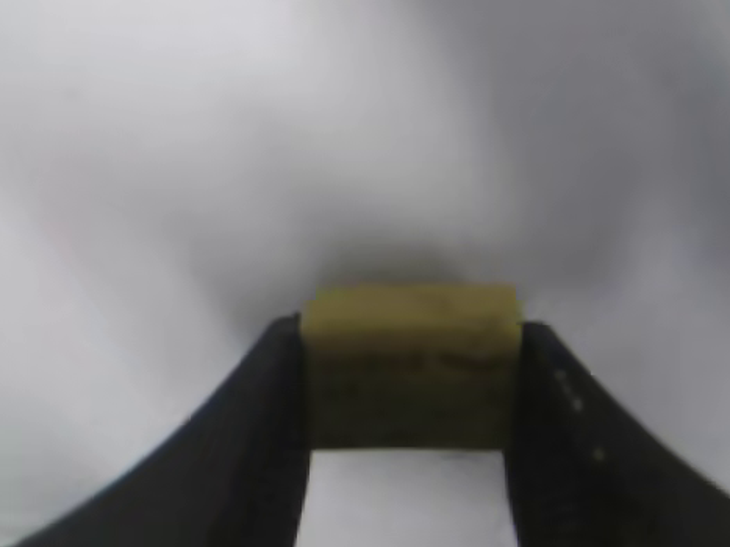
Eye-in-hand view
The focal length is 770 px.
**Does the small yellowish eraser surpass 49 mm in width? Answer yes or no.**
No.

